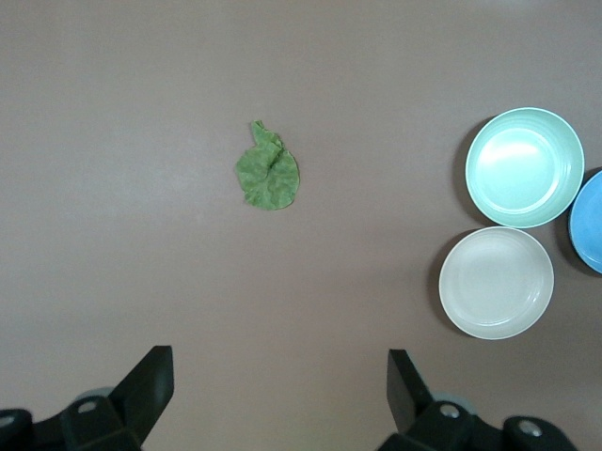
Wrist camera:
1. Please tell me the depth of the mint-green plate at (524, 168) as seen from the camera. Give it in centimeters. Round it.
approx. 62 centimeters
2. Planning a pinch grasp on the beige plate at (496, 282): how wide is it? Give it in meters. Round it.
approx. 0.20 meters
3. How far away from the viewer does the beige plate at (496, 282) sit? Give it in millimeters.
approx. 639 millimeters
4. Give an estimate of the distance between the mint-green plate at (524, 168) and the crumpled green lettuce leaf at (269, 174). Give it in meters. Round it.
approx. 0.43 meters
